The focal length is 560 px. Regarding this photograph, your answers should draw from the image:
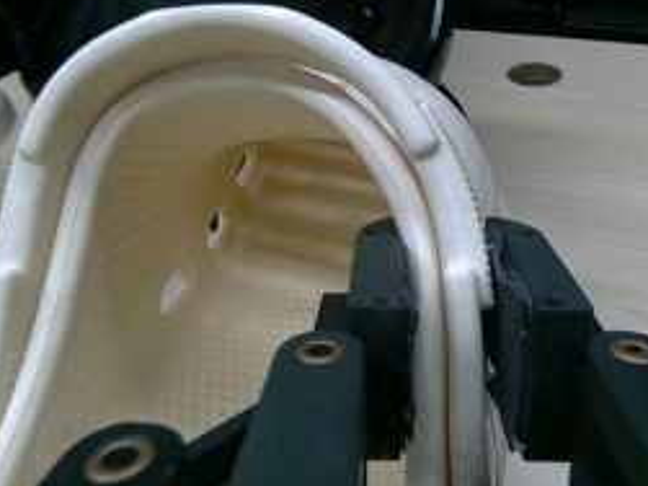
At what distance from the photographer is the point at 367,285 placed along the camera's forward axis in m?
0.08

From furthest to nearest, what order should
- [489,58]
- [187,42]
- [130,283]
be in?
[489,58] → [130,283] → [187,42]

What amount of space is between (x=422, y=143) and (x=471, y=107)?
1.296 feet

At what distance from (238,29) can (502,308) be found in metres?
0.07

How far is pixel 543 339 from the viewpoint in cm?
7.1

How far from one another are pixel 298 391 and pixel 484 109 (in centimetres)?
43.3

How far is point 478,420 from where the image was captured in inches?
3.29

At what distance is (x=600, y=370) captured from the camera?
6.3cm

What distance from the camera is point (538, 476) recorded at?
0.23 meters

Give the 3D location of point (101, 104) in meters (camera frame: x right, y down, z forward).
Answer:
(-0.049, -0.031, 0.132)

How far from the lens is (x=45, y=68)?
372mm

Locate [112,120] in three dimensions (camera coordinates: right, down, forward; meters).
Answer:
(-0.048, -0.028, 0.135)

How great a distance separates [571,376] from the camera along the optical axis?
71 mm

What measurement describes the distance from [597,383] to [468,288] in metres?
0.03

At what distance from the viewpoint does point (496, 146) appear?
0.41 m

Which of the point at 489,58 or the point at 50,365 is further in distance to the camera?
the point at 489,58

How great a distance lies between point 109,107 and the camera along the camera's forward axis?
0.14m

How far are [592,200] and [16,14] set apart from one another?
1.262 ft

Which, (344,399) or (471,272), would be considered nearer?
(344,399)

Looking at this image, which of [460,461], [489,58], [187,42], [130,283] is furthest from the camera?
[489,58]

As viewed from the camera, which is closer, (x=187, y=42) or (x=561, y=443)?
(x=561, y=443)

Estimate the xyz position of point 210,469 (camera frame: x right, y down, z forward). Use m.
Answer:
(-0.013, 0.026, 0.068)

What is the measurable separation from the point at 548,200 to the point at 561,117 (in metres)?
0.11
